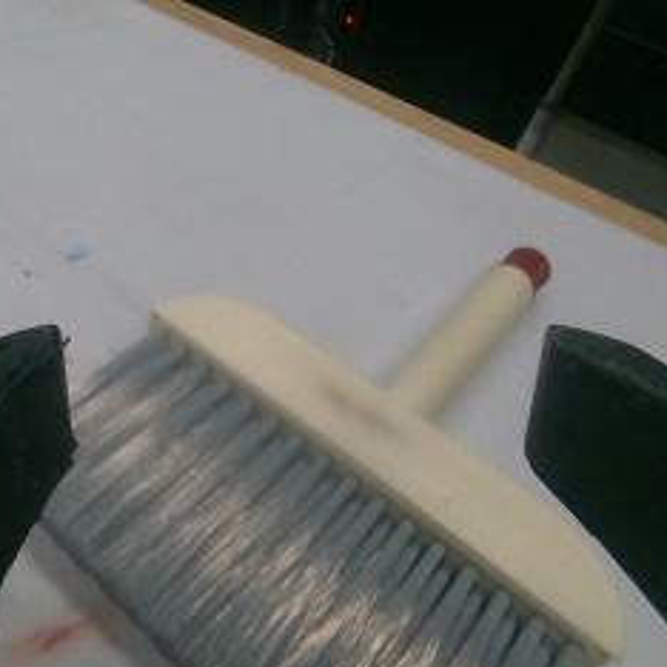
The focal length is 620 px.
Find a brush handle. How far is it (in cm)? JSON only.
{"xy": [454, 349], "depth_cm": 23.2}
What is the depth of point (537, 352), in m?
0.269
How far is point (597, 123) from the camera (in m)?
1.456
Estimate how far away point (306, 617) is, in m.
0.150
